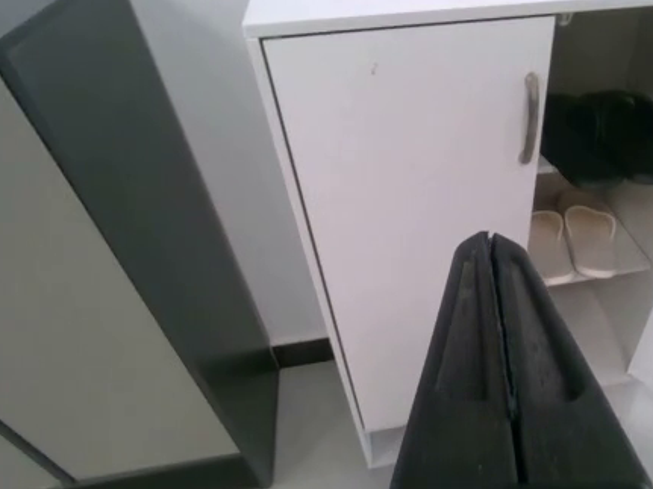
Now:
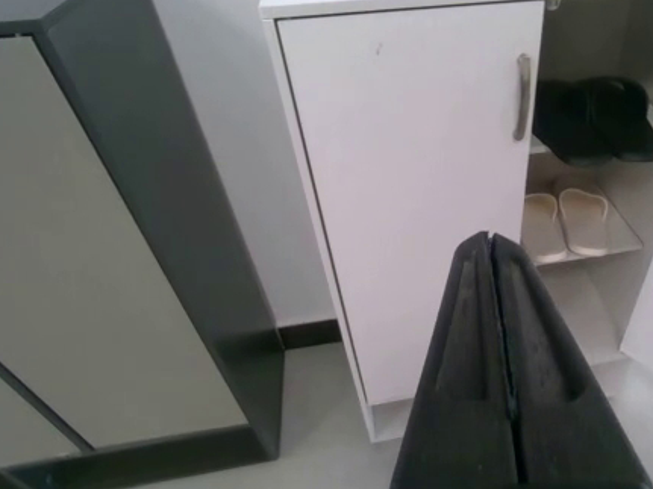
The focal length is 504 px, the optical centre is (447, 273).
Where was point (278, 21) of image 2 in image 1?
[263, 41]
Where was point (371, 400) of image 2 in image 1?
[368, 424]
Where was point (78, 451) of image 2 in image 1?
[59, 484]
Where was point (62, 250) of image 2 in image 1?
[34, 282]
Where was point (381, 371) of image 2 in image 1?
[376, 391]
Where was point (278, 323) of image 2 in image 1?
[272, 341]
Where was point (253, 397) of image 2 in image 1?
[243, 422]
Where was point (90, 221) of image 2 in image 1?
[62, 252]
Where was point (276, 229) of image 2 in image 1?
[269, 247]
